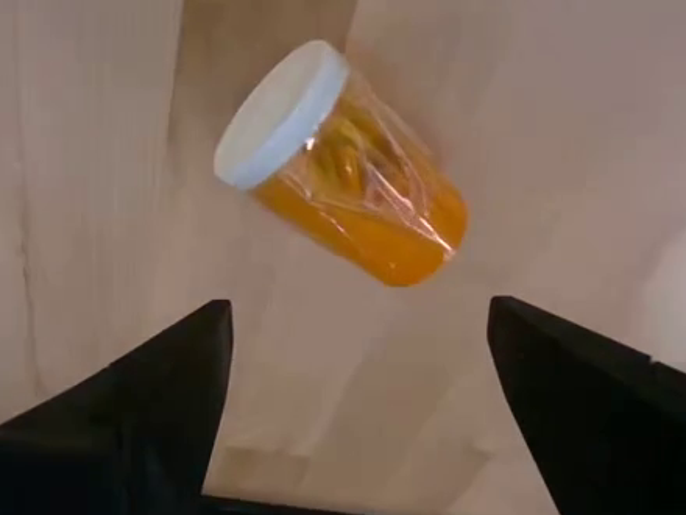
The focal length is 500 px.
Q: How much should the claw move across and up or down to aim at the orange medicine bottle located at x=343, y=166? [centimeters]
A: left: 0.2, up: 3.0
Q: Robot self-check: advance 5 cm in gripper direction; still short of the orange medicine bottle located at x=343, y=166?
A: no
